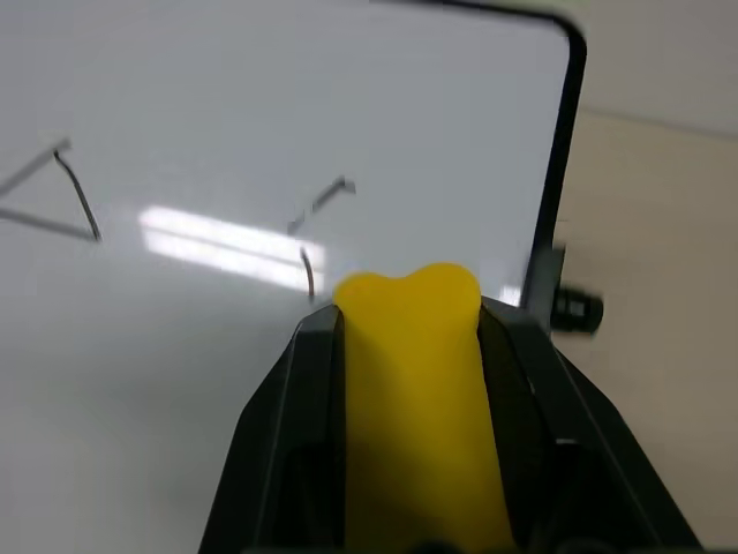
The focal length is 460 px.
Prompt: What is the direct line distance between the spot at (549, 395) and the hexagon at (331, 192)? Don't use digits.
Response: Nine centimetres

Prompt: What's the distance to the spot at (549, 395) from the camera position? Don't use digits.
Response: Seven centimetres

Prompt: Give me the depth of the spot at (534, 159). Don't use digits.
Response: Thirteen centimetres

